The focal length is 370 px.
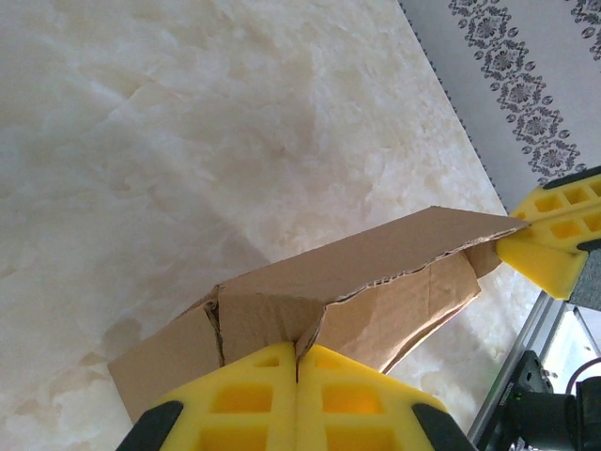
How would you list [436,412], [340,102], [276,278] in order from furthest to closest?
[340,102], [276,278], [436,412]

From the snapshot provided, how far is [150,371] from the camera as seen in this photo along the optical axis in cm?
18.8

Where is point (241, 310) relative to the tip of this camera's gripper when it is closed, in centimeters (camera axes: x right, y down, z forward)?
(-1.7, -0.8, 2.3)

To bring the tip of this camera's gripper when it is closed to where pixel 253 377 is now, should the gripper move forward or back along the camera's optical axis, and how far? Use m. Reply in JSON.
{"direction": "back", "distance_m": 0.021}

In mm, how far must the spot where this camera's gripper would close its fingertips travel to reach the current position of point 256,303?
23

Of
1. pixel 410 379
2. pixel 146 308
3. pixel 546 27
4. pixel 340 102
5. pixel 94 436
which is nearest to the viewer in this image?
pixel 94 436

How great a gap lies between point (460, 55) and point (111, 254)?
64.7 cm

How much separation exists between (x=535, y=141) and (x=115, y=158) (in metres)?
0.63

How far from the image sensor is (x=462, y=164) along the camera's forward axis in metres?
0.56

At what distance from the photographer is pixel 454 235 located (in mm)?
161

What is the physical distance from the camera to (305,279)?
112 mm

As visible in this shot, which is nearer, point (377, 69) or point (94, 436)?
point (94, 436)

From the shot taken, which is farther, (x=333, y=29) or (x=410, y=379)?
(x=333, y=29)

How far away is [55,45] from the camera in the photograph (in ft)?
0.86

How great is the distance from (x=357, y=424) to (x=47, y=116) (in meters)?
0.28

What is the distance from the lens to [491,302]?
1.646 feet

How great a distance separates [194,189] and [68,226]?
0.308 feet

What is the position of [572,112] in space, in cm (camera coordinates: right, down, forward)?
(42.4, -17.7, 55.6)

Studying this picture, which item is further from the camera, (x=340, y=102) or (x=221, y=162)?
(x=340, y=102)

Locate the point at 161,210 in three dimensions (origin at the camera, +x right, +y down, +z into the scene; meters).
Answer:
(-0.098, -0.013, 0.274)

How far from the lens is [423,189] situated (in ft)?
1.58

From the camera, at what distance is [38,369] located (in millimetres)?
207

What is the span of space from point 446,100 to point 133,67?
487 mm

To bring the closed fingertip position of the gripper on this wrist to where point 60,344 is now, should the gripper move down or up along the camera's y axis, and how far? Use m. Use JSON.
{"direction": "down", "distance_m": 0.034}

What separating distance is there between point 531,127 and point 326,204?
1.464 feet

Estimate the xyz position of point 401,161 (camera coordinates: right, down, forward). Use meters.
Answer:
(0.137, -0.086, 0.471)

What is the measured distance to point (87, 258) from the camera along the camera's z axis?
237mm
